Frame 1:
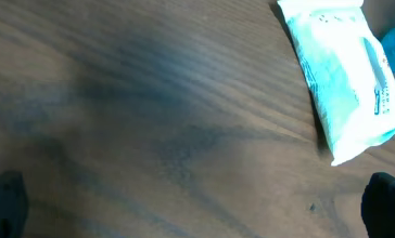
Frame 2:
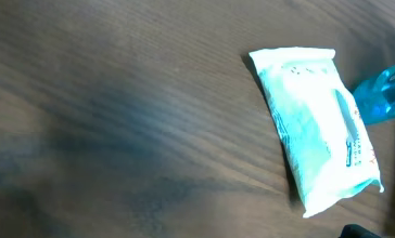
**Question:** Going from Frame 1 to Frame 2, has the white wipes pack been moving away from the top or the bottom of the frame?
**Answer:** the top

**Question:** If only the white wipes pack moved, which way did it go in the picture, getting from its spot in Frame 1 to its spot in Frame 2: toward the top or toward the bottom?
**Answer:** toward the bottom

